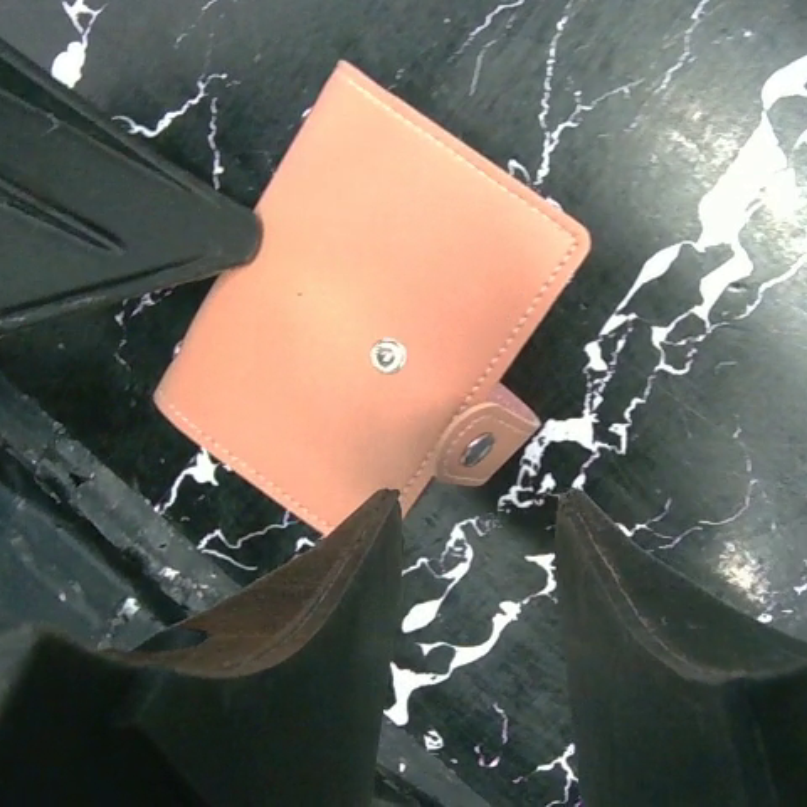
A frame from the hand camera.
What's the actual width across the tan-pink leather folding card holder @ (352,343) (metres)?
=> 0.079 m.
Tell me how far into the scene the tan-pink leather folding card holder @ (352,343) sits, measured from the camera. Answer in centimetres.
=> 18.2 cm.
